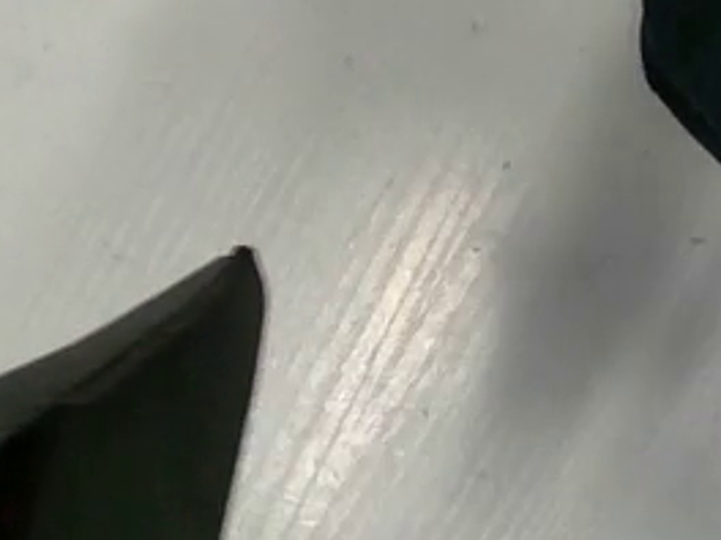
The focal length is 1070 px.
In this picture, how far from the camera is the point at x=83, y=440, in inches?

Approx. 4.0 in.

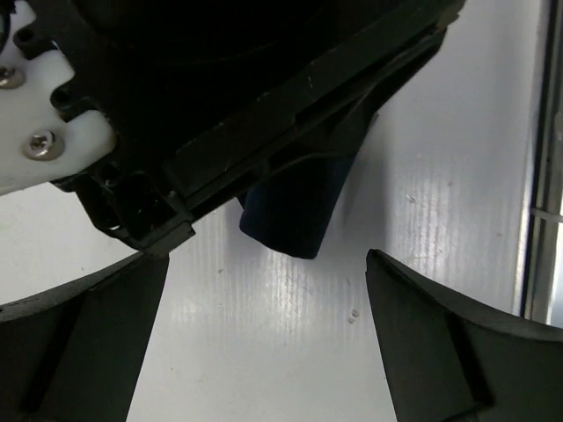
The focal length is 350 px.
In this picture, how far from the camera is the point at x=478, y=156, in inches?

Approx. 6.8 in.

